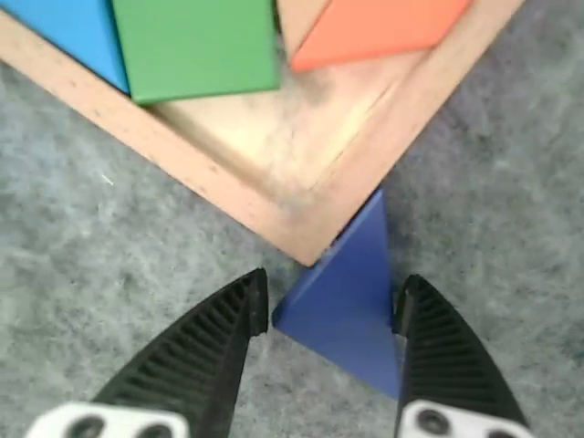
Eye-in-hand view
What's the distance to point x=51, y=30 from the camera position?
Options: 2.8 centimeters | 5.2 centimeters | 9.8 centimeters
9.8 centimeters
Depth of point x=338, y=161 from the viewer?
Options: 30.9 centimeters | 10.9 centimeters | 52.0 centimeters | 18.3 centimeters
10.9 centimeters
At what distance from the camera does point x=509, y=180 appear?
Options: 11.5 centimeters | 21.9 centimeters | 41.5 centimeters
11.5 centimeters
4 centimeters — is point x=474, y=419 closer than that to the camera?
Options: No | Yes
No
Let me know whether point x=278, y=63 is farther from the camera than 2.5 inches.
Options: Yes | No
Yes
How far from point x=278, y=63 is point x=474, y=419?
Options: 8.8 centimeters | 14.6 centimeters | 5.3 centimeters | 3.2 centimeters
8.8 centimeters
